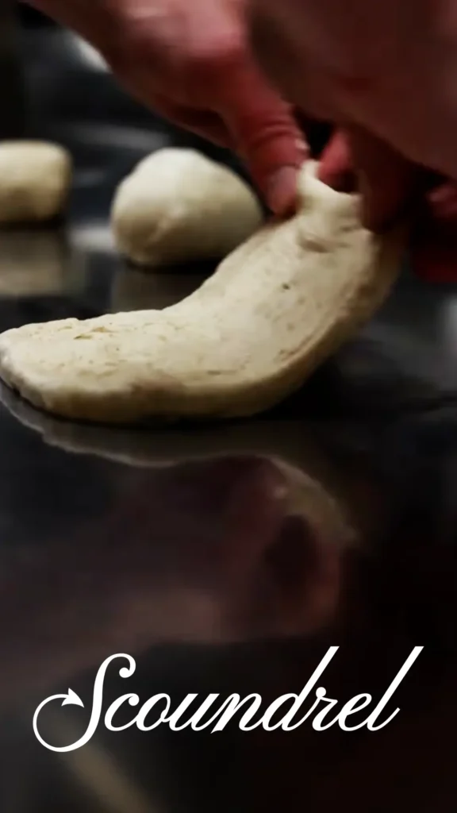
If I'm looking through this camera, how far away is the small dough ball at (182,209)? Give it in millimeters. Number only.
772
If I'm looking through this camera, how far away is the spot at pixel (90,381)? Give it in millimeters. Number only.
572
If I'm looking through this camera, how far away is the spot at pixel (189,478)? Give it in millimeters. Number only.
539
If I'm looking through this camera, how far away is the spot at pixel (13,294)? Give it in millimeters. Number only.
710
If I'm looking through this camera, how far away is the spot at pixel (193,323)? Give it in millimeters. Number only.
606
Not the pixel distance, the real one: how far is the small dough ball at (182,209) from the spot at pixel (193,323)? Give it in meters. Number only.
0.178
